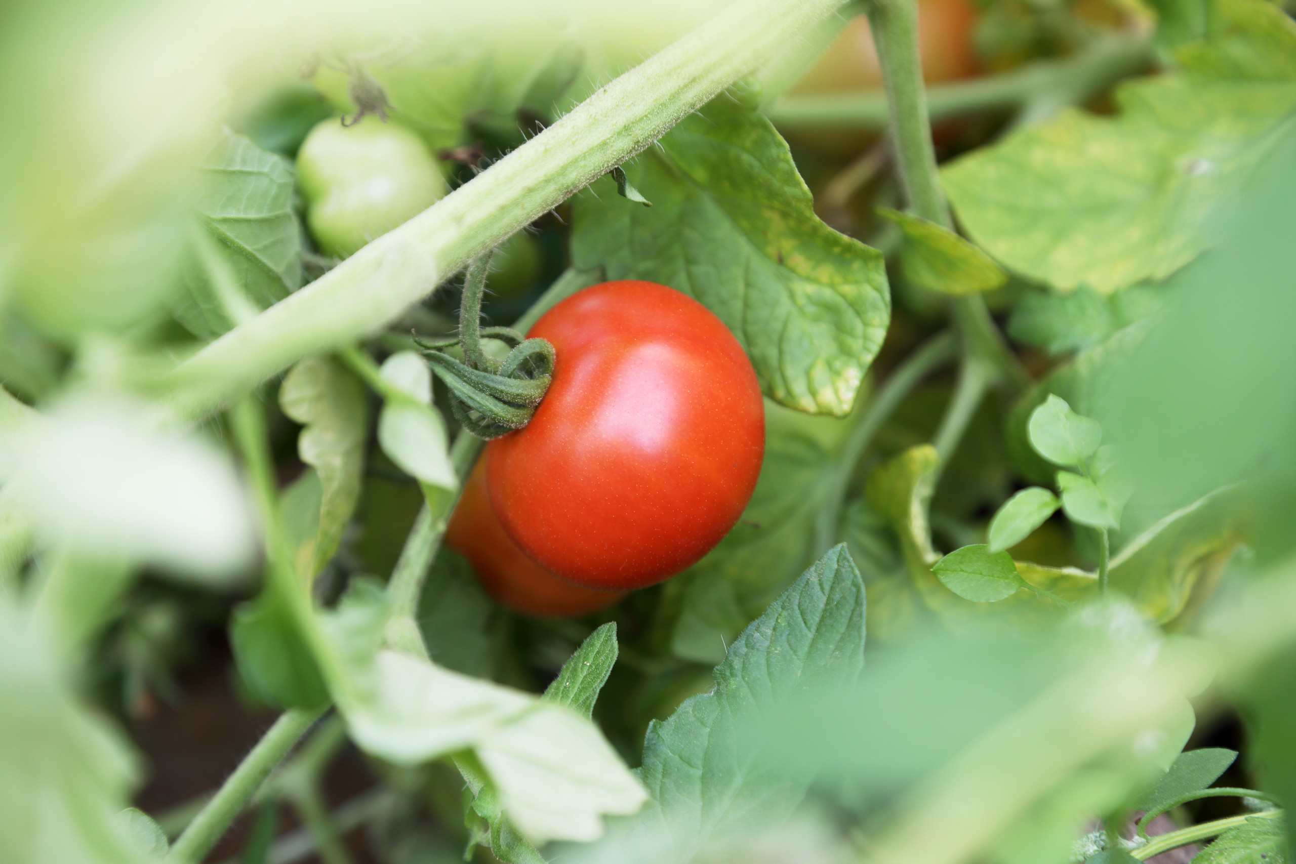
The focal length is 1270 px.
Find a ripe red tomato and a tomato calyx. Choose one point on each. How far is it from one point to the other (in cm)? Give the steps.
Ripe red tomato: pixel (630, 439), depth ≈ 25.0 cm
Tomato calyx: pixel (486, 374), depth ≈ 25.1 cm
Difference in the image plane ≈ 3.1 cm
Depth difference = 25.1 − 25.0 = 0.1 cm
Straight-line distance = √(difference in the image plane² + depth difference²) = √(3.1² + 0.1²) = 3.1 cm
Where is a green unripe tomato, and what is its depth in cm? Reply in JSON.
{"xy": [364, 181], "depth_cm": 29.4}
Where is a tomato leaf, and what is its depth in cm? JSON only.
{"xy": [477, 719], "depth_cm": 19.9}
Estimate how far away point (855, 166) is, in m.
0.426
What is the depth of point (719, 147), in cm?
27.9
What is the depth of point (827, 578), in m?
0.248
